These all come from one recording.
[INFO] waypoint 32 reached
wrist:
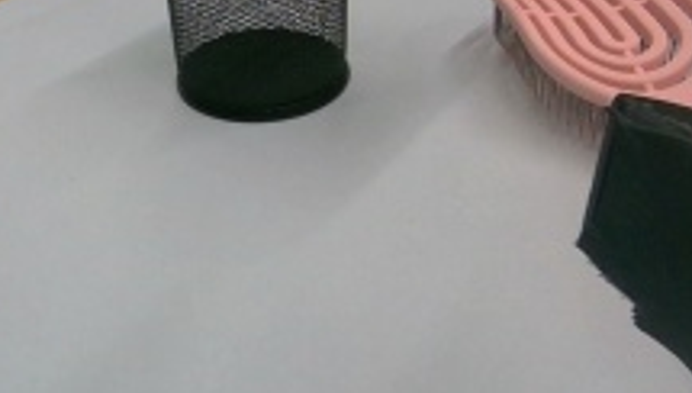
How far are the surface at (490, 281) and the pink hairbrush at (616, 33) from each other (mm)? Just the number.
130

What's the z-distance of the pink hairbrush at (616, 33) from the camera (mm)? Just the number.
301

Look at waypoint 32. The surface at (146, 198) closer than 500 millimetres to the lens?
Yes

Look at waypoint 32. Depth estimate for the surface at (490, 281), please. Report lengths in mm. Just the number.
236

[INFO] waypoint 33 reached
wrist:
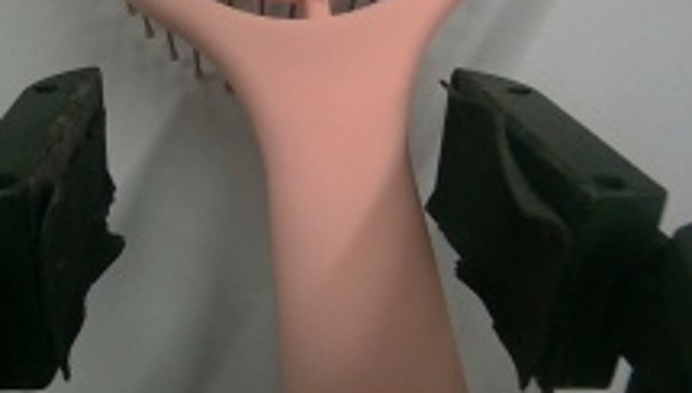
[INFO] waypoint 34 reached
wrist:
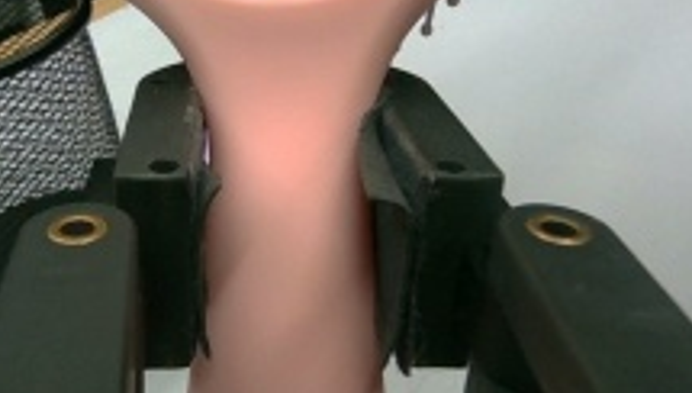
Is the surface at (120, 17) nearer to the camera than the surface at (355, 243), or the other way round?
surface at (355, 243)

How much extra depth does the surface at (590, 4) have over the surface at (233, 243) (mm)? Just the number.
332

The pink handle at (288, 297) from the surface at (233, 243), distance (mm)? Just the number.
9

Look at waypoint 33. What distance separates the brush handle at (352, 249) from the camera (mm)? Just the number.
82

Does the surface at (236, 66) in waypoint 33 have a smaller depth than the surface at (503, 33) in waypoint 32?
Yes

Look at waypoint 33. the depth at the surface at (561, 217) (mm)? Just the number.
75

